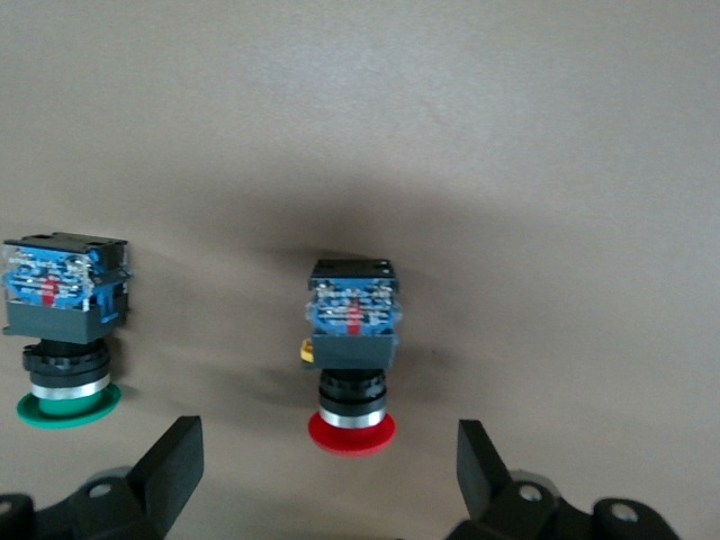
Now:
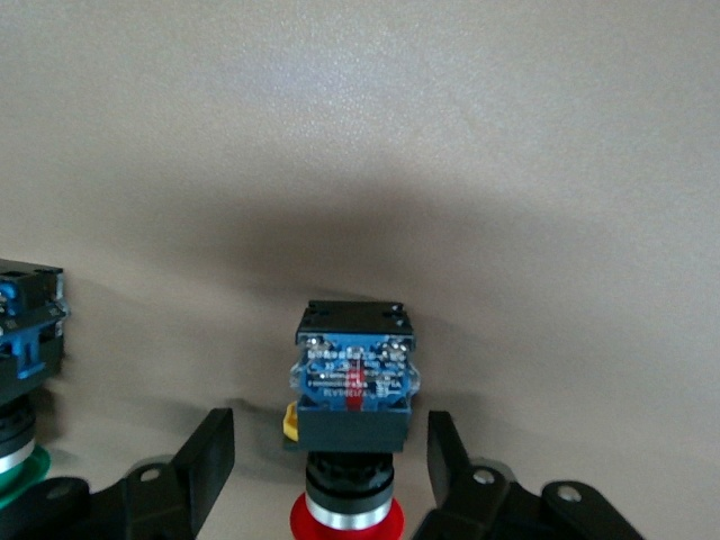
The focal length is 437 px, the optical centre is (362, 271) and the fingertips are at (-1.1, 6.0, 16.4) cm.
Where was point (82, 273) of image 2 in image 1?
[142, 244]
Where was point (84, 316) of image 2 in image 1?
[144, 278]
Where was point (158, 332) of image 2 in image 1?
[201, 289]
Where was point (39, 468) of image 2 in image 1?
[112, 399]
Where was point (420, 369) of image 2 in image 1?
[403, 306]
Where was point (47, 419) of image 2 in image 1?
[118, 358]
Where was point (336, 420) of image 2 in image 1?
[340, 344]
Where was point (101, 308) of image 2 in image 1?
[157, 272]
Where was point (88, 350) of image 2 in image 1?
[146, 304]
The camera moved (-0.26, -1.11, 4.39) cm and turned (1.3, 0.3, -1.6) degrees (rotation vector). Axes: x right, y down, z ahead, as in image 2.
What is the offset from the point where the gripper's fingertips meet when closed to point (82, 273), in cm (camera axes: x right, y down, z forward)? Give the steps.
Match in image 1: (142, 244)
Lens distortion: small
Corrected for the turn = (142, 244) rotated by (-1.3, -0.3, 1.6) degrees = (140, 248)
Parallax in x = 140 - 82 = 58 px
Pixels from centre = 140 - 362 = -222 px
Depth = (focal length × move right - pixels from centre × move ahead) / parallax = (437 × (-0.26) - (-222) × 4.39) / 58 = (-113.62 - (-974.58)) / 58 = 860.96 / 58 = 14.8 cm
Right of the camera = (x - centre x) × depth / focal length = (82 - 362) × 14.8 / 437 = -9.5 cm
Down from the camera = (y - centre y) × depth / focal length = (273 - 271) × 14.8 / 437 = 0.1 cm
From the fingertips = (right, down, depth) - fingertips = (-9.5, 0.1, 14.8) - (-1.1, 6.0, 16.4) = (-8.4, -5.9, -1.6) cm
Between the fingers? no
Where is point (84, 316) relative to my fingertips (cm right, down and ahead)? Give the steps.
Match in image 1: (144, 278)
Lens distortion: small
Corrected for the turn = (144, 278) rotated by (-1.3, -0.3, 1.6) degrees = (141, 282)
Parallax in x = 141 - 84 = 57 px
Pixels from centre = 141 - 362 = -221 px
Depth = (focal length × move right - pixels from centre × move ahead) / parallax = (437 × (-0.26) - (-221) × 4.39) / 57 = (-113.62 - (-970.19)) / 57 = 856.57 / 57 = 15.0 cm
Right of the camera ≈ -9.7 cm
Down from the camera ≈ 1.6 cm
From the fingertips = (right, down, depth) - fingertips = (-9.7, 1.6, 15.0) - (-1.1, 6.0, 16.4) = (-8.6, -4.4, -1.4) cm
Between the fingers? no
